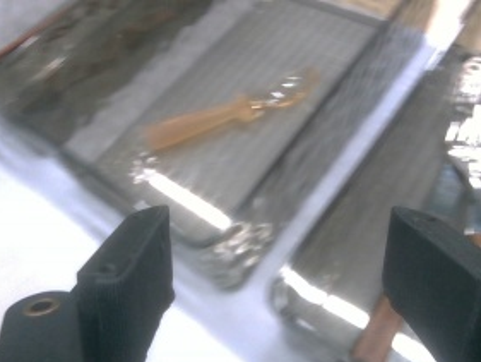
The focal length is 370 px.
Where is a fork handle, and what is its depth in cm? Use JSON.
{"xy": [168, 132], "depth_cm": 26.3}
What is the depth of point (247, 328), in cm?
20.8
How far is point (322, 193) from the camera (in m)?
0.242
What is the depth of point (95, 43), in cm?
27.0
